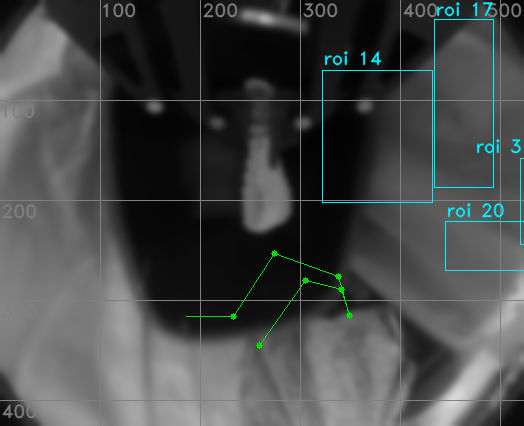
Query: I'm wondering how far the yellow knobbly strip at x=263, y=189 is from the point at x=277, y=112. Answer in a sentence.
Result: It comes to 50 mm.
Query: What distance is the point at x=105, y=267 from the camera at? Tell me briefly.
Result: Somewhere near 131 mm.
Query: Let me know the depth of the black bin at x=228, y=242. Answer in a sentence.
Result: It's about 309 mm away.
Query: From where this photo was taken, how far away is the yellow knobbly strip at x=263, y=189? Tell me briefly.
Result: 116 mm, roughly.
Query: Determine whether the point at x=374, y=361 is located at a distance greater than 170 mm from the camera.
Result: Yes
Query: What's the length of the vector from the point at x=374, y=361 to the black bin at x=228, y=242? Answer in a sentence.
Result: The distance is about 571 mm.
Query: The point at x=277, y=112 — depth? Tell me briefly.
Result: 75 mm or so.
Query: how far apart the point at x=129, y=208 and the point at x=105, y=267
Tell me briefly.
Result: Straight line: 60 mm.
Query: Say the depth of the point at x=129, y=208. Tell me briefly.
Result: Around 127 mm.
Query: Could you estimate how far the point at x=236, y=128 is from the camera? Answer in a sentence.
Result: It's about 86 mm away.
